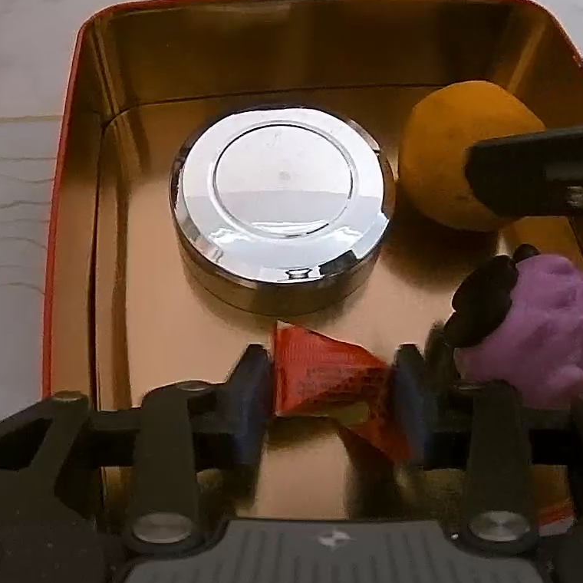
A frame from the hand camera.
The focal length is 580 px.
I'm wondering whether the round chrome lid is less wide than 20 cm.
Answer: Yes.
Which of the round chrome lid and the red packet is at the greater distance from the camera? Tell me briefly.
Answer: Farther: the round chrome lid
